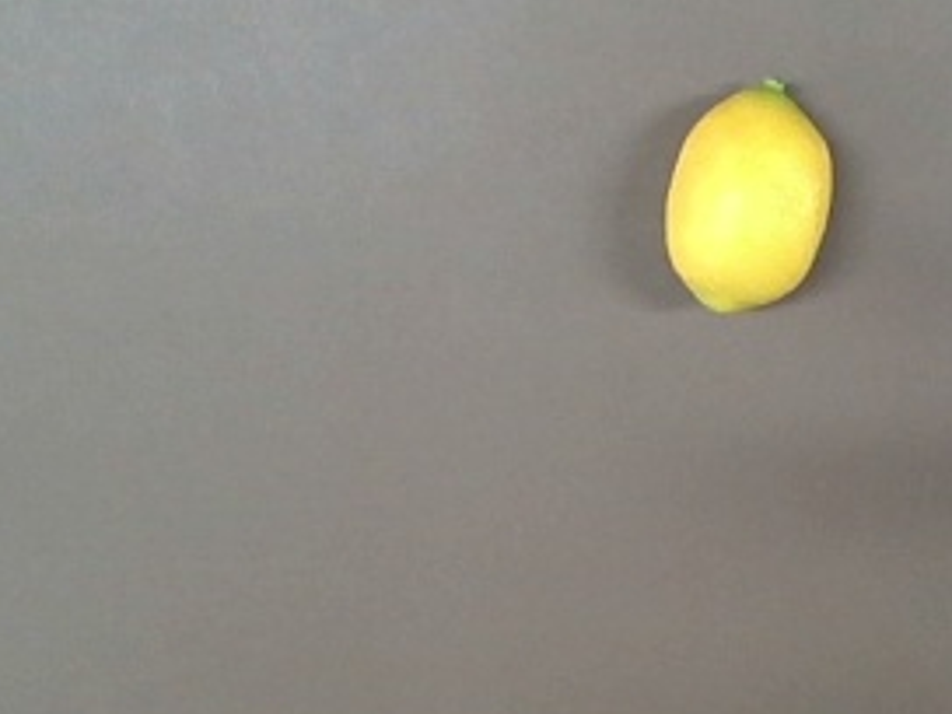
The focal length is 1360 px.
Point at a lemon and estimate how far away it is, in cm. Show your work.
Position in the image: (750, 190)
Edge pixels: (722, 308), (779, 81)
Apparent size = sqrt((779 - 722)**2 + (308 - 81)**2) = 234 px
Real size ~ 9.3 cm
Depth = focal length * real size / apparent size = 1360 * 9.3 / 234 = 54.1 cm
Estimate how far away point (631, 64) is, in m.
0.562
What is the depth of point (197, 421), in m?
0.581
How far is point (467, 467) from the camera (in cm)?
58.4
